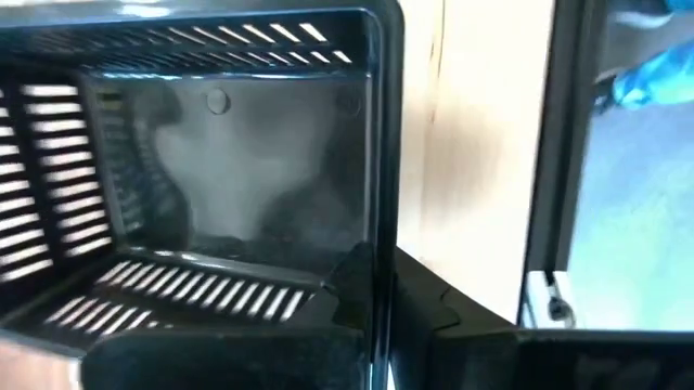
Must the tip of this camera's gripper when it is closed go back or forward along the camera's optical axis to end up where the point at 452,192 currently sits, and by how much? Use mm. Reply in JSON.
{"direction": "forward", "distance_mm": 59}

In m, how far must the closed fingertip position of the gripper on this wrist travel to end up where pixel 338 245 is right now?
0.079

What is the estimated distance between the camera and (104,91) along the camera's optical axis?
196 mm

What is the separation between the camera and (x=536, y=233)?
174mm

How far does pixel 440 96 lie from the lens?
15.8cm

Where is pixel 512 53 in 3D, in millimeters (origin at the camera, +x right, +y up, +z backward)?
(72, 64, -154)

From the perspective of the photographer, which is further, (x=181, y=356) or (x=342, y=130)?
(x=342, y=130)

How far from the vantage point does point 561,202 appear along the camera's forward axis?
0.559ft

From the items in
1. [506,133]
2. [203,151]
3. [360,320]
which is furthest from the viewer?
[203,151]

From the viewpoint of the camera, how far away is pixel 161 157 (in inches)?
7.91

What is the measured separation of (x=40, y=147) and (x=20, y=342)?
0.095 meters

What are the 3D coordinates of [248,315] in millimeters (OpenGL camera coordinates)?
(-50, -59, -175)

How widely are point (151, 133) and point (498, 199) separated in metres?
0.191

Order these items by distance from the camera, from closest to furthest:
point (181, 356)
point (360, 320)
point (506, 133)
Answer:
point (181, 356)
point (360, 320)
point (506, 133)

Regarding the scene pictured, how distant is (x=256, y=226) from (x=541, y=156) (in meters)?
0.151

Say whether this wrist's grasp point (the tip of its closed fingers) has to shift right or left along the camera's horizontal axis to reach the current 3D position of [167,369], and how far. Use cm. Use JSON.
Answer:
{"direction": "left", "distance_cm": 2.8}

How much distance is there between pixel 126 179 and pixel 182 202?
0.039 metres

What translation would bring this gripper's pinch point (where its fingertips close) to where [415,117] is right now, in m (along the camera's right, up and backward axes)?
(0.020, 0.056, -0.051)

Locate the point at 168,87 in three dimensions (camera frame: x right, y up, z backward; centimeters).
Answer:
(-9.7, 6.0, -18.7)

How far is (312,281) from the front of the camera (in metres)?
0.194

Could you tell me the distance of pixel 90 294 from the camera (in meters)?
0.187

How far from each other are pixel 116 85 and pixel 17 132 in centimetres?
5.1

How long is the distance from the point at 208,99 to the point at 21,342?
5.70 inches

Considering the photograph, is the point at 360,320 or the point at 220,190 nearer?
the point at 360,320

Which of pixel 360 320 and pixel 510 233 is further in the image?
pixel 510 233

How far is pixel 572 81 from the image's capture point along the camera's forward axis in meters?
0.157

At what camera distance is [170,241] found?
8.53 inches
